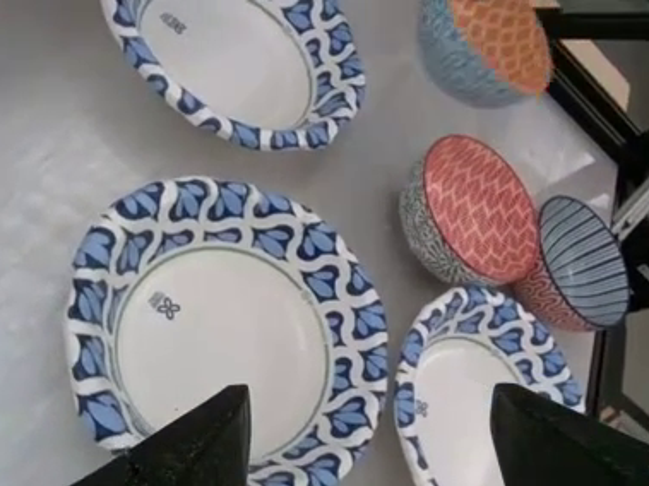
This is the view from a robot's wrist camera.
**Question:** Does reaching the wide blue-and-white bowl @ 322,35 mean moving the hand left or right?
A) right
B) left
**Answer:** B)

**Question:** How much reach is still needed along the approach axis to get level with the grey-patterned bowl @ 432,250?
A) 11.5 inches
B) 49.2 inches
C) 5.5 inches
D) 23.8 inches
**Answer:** A)

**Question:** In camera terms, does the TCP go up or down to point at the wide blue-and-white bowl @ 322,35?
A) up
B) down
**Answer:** A)

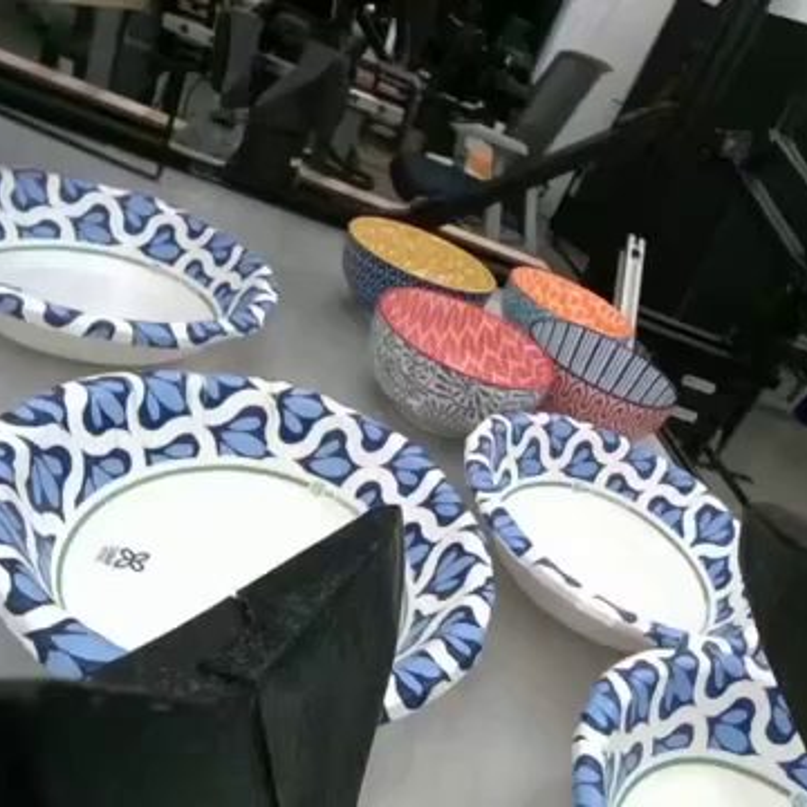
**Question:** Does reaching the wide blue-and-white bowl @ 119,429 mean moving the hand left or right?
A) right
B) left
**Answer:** B)

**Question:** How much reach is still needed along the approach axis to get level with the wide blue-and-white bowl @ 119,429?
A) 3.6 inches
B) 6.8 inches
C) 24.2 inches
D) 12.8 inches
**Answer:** B)

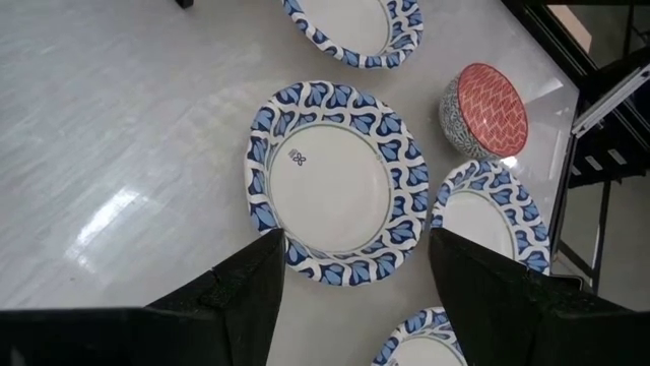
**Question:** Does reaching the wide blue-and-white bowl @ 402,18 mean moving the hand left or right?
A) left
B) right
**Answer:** B)

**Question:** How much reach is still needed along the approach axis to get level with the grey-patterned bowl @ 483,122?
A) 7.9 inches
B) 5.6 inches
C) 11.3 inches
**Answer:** C)

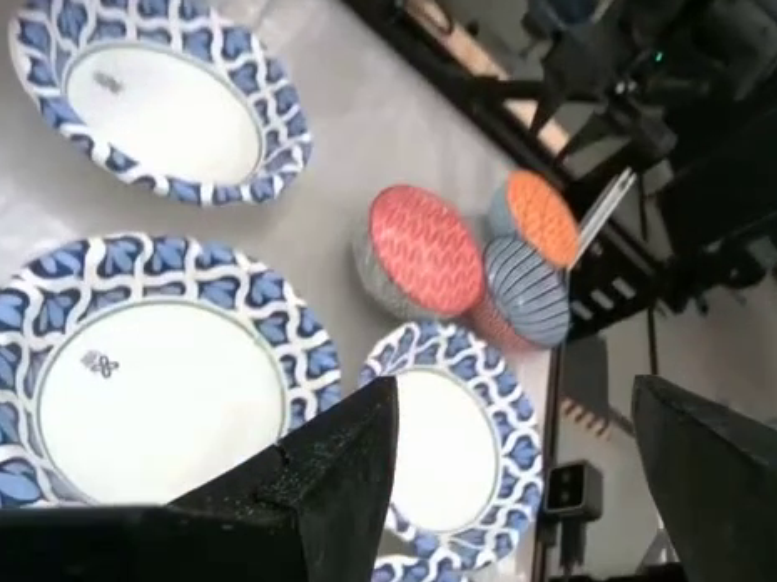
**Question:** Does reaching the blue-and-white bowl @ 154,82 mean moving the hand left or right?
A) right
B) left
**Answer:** B)

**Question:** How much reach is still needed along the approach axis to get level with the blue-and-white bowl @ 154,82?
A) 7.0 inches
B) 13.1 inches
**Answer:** B)

